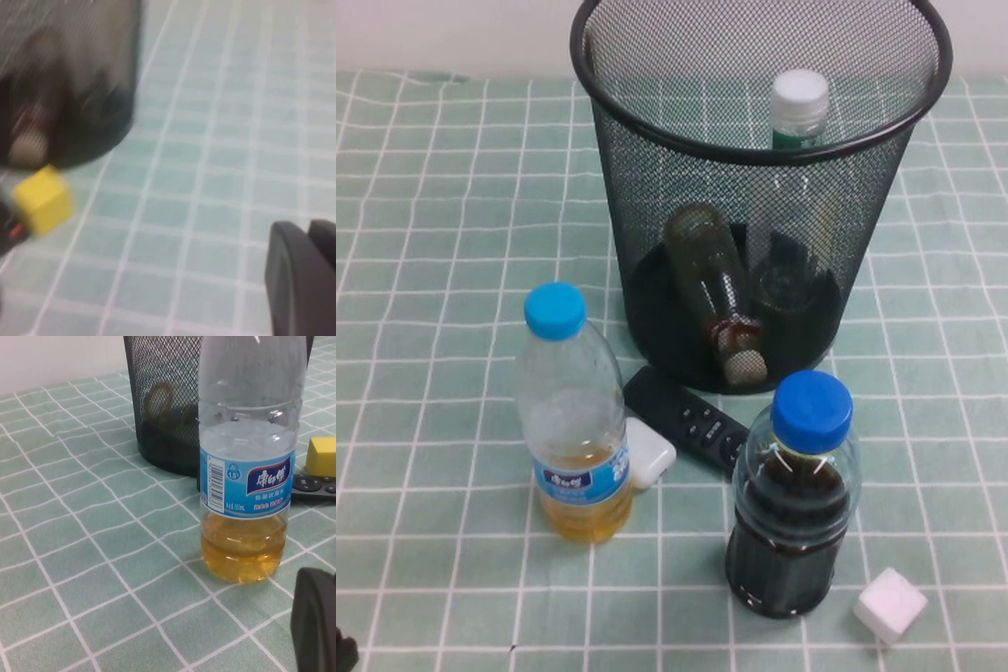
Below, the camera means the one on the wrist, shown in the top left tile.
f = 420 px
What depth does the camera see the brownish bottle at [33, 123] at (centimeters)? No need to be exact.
38 centimeters.
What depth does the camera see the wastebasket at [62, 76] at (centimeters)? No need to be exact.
35 centimeters.
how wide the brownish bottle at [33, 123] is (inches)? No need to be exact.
2 inches.
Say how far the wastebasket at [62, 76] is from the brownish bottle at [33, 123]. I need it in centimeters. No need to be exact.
6 centimeters.
